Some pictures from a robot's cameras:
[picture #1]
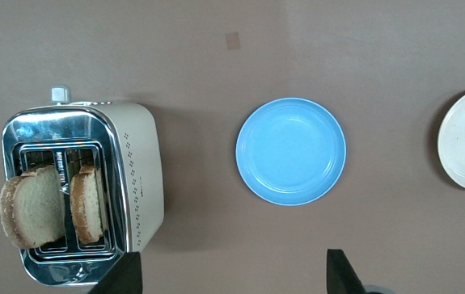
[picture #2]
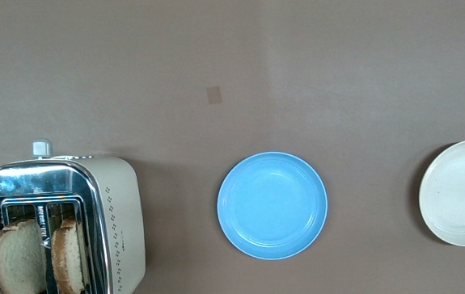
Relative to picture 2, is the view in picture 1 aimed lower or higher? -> Lower
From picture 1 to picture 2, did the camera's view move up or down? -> Up
